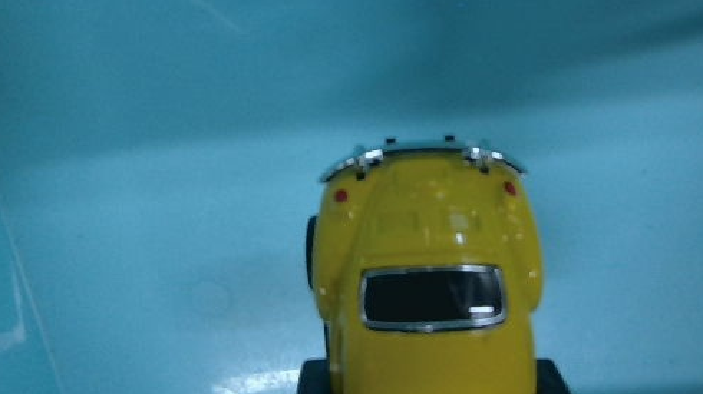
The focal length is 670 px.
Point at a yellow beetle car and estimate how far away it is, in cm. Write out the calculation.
Pixel: (425, 251)
Endpoints: (323, 318), (528, 318)
Size in the image = 528 − 323 = 205 px
Physical size ≈ 4.1 cm
Depth = focal length × physical size / size in the image = 670 × 4.1 / 205 = 13.4 cm
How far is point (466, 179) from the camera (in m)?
0.136
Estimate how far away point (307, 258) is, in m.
0.159
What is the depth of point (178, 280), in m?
0.219
